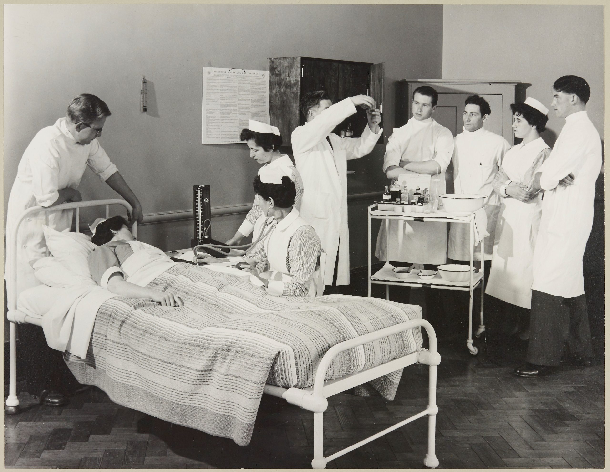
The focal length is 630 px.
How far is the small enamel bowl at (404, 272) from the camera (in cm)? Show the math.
Edge pixels: (392, 270), (413, 268)
Actual size ≈ 14.1 cm
Size in pixels = √((413 − 392)² + (270 − 268)²) = 21 px
Distance from the camera = focal length × actual size / size in pixels = 630 × 14.1 / 21 = 423.0 cm
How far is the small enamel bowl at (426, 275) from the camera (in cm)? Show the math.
Edge pixels: (417, 273), (437, 273)
Actual size ≈ 13.1 cm
Size in pixels = 437 − 417 = 20 px
Distance from the camera = focal length × actual size / size in pixels = 630 × 13.1 / 20 = 412.6 cm
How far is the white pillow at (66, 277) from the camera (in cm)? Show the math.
Edge pixels: (38, 259), (88, 286)
Actual size ≈ 27.7 cm
Size in pixels = √((88 − 38)² + (286 − 259)²) = 57 px
Distance from the camera = focal length × actual size / size in pixels = 630 × 27.7 / 57 = 306.2 cm
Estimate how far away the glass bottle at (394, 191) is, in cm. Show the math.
Edge pixels: (394, 177), (397, 202)
Actual size ≈ 16.7 cm
Size in pixels = √((397 − 394)² + (202 − 177)²) = 25 px
Distance from the camera = focal length × actual size / size in pixels = 630 × 16.7 / 25 = 420.8 cm
